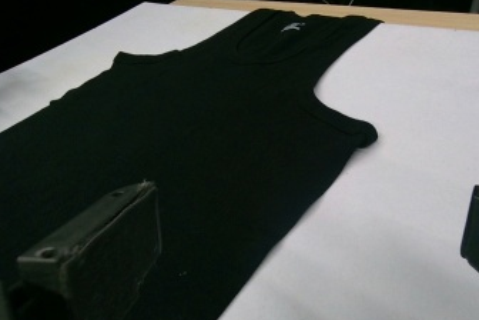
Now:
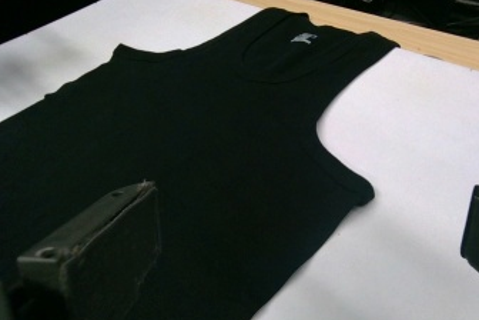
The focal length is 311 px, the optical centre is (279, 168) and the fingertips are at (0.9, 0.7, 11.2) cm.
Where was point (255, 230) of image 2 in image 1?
[264, 179]
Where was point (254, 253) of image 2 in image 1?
[265, 198]
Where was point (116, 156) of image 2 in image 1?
[121, 139]
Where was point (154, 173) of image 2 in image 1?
[159, 147]
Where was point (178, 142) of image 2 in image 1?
[181, 120]
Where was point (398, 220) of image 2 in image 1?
[402, 155]
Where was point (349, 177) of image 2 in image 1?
[350, 124]
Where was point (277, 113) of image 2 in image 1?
[274, 85]
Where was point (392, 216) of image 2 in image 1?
[397, 152]
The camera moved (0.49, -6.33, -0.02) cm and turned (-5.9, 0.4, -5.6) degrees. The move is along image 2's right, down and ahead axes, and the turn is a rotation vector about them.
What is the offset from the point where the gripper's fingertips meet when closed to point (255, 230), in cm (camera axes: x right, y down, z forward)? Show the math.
Match in image 1: (264, 179)
Lens distortion: small
With the camera's turn undone = (264, 179) rotated by (5.9, -0.4, 5.6) degrees = (262, 145)
Shift in y = 145 - 230 = -85 px
Pixels from centre = 145 - 168 = -23 px
Depth = (focal length * move down - pixels from centre * move ahead) / shift = (311 * (-6.33) - (-23) * (-0.02)) / (-85) = (-1968.63 - 0.46) / (-85) = -1969.09 / (-85) = 23.2 cm
Right of the camera = (x - centre x) * depth / focal length = (255 - 279) * 23.2 / 311 = -1.8 cm
Down from the camera = (y - centre y) * depth / focal length = (230 - 168) * 23.2 / 311 = 4.6 cm
Offset = (right, down, depth) - fingertips = (-1.8, 4.6, 23.2) - (0.9, 0.7, 11.2) = (-2.7, 3.9, 12.0) cm
Would closing now pinch that exact spot? no
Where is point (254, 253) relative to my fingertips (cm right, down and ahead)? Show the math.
Match in image 1: (265, 198)
Lens distortion: small
With the camera's turn undone = (265, 198) rotated by (5.9, -0.4, 5.6) degrees = (262, 164)
Shift in y = 164 - 253 = -89 px
Pixels from centre = 164 - 168 = -4 px
Depth = (focal length * move down - pixels from centre * move ahead) / shift = (311 * (-6.33) - (-4) * (-0.02)) / (-89) = (-1968.63 - 0.08) / (-89) = -1968.71 / (-89) = 22.1 cm
Right of the camera = (x - centre x) * depth / focal length = (254 - 279) * 22.1 / 311 = -1.8 cm
Down from the camera = (y - centre y) * depth / focal length = (253 - 168) * 22.1 / 311 = 6.0 cm
Offset = (right, down, depth) - fingertips = (-1.8, 6.0, 22.1) - (0.9, 0.7, 11.2) = (-2.7, 5.3, 10.9) cm
Would closing now pinch that exact spot? no
